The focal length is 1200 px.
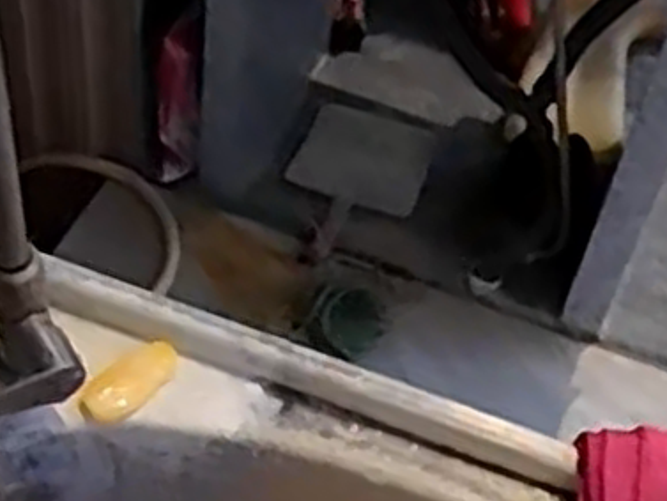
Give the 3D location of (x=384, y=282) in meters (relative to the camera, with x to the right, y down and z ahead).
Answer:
(0.069, 0.045, 1.656)

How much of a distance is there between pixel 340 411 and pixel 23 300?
6.86 inches

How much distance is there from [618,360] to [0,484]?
1.168 meters

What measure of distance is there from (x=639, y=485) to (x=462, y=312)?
1.084m

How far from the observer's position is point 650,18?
1930 mm

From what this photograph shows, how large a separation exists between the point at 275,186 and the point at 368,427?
1.071m

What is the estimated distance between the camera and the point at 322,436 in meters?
0.626

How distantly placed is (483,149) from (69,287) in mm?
1220

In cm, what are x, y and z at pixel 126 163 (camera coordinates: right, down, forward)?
(-30.9, -12.9, 179.3)

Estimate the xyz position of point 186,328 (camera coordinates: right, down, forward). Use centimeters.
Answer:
(-7.9, 4.2, 63.9)

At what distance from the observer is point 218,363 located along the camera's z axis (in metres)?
0.643

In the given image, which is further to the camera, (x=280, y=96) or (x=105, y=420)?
(x=280, y=96)

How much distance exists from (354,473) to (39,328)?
18.0 centimetres

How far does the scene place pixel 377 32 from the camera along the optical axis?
1939 mm

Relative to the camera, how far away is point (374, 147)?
1821mm

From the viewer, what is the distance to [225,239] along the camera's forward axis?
5.368 feet

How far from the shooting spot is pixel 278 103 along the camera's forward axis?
1.709 m

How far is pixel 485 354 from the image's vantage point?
1.622 metres

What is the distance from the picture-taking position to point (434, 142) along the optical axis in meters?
1.848

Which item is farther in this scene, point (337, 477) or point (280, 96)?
point (280, 96)
